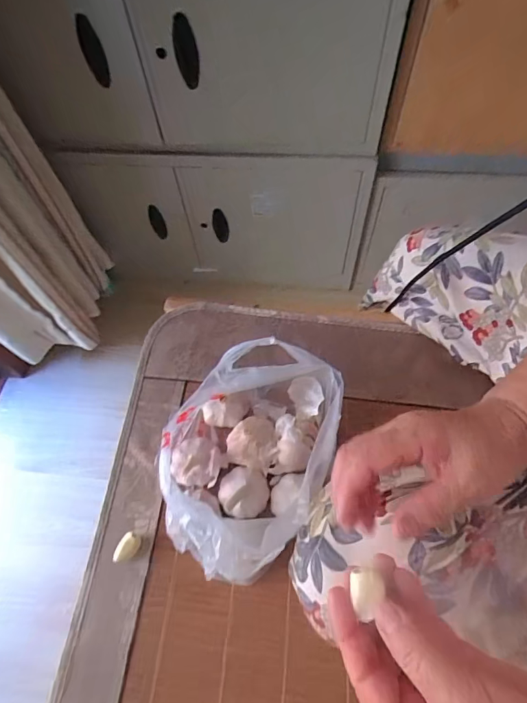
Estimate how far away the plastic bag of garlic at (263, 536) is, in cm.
42.9
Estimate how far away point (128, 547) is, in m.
0.420
